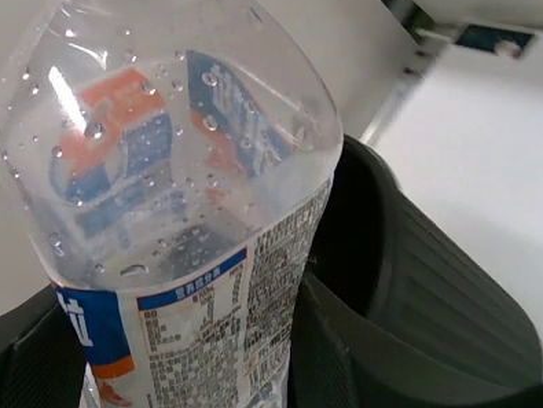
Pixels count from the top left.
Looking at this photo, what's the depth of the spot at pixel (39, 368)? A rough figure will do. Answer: 95 mm
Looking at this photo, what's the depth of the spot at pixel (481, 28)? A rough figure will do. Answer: 710 mm
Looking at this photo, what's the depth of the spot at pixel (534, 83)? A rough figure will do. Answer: 624 mm
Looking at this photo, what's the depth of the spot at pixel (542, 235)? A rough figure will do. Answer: 542 mm
